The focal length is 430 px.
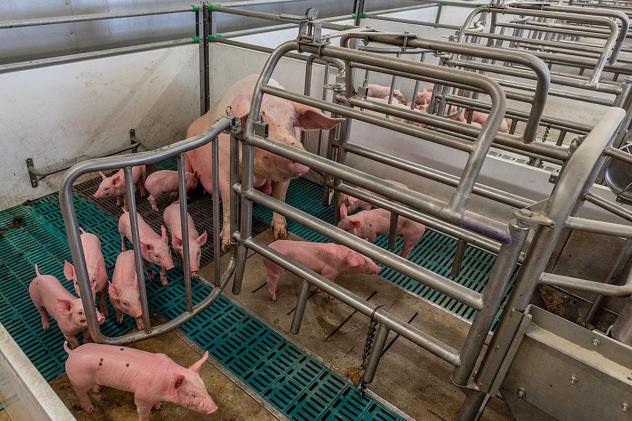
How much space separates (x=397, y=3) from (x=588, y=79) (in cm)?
686

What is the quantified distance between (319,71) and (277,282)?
193 centimetres

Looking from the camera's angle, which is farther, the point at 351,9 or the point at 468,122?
the point at 351,9

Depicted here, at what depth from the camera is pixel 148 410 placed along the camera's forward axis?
180 cm

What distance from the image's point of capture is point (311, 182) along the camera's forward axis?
13.5ft

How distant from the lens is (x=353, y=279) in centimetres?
287

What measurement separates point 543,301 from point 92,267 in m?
2.72

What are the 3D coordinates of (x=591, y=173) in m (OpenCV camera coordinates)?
(1.32, -0.18, 2.05)

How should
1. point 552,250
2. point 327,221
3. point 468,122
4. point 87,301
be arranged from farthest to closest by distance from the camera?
point 468,122 > point 327,221 > point 87,301 > point 552,250

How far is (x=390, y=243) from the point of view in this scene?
2834mm

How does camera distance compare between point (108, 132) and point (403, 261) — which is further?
point (108, 132)

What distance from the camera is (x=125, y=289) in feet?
7.22

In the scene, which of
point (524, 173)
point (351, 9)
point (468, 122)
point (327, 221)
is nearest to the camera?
point (524, 173)

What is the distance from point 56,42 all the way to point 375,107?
3051 mm

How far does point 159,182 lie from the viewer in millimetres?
3227

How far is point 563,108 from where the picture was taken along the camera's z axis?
4969mm

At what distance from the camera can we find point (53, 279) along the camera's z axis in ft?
7.31

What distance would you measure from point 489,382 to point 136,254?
4.68ft

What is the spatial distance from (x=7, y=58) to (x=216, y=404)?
333cm

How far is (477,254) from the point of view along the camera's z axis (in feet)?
10.7

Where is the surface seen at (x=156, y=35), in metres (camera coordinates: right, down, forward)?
(-1.69, -1.86, 4.55)

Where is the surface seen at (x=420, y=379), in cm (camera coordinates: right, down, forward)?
(54, 87, 221)

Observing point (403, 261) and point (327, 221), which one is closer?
point (403, 261)
